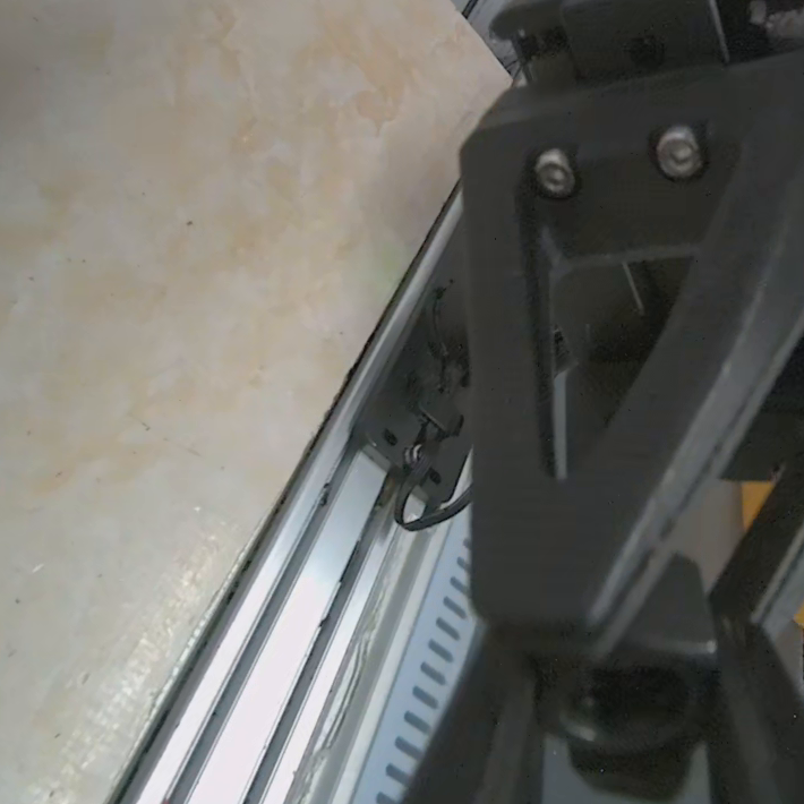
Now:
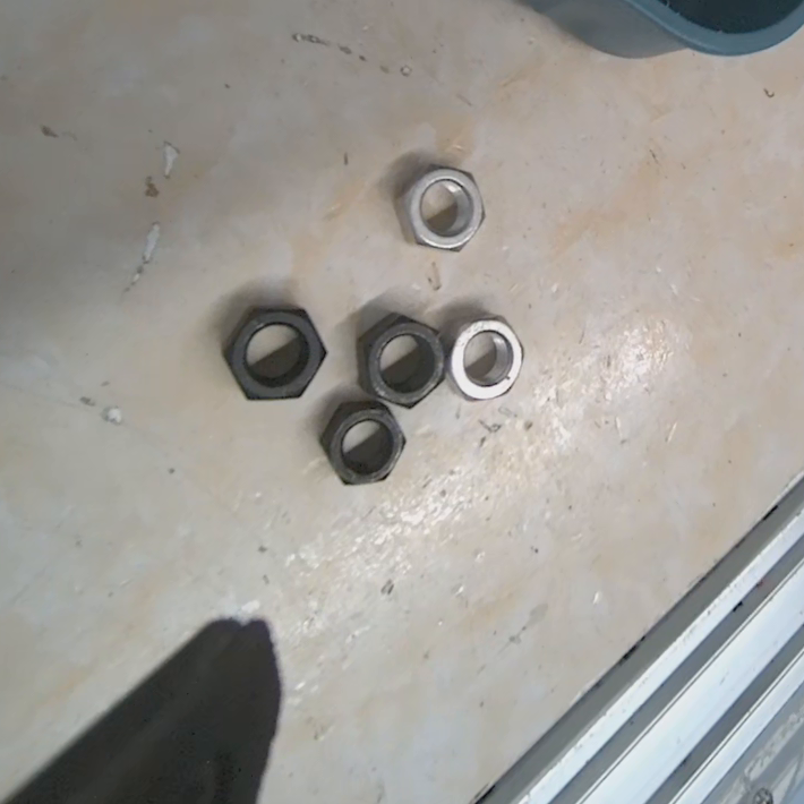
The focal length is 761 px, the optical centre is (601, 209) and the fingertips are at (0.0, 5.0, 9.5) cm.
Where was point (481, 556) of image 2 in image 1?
out of view
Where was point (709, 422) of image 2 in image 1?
[7, 715]
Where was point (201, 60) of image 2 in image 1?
out of view
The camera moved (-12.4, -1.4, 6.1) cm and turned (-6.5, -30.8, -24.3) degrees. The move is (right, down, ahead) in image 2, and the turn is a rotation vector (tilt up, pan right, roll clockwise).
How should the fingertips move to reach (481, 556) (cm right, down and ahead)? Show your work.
Same point in image 1: out of view, so can't triangulate
Depth by eye ≈ 24.6 cm
Right of the camera ≈ -3.9 cm
Down from the camera ≈ 10.5 cm
Offset = (right, down, depth) - fingertips = (-3.9, 10.5, 24.6) - (0.0, 5.0, 9.5) = (-3.9, 5.5, 15.1) cm
Between the fingers? no
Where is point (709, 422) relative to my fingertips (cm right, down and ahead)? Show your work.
Same point in image 1: (7, 715)
Lens distortion: small
Without the rotation = (7, 715) rotated by (6.5, 30.8, 24.3) degrees = (419, 365)
Disparity in x = 419 - 709 = -290 px
Pixels from centre = 419 - 601 = -182 px
Depth = (focal length · move right - pixels from centre · move ahead) / disparity = (761 · (-12.4) - (-182) · 6.1) / (-290) = (-9436.4 - (-1110.2)) / (-290) = -8326.2 / (-290) = 28.7 cm
Right of the camera ≈ 4.0 cm
Down from the camera ≈ 7.5 cm
Offset = (right, down, depth) - fingertips = (4.0, 7.5, 28.7) - (0.0, 5.0, 9.5) = (4.0, 2.5, 19.2) cm
Between the fingers? no
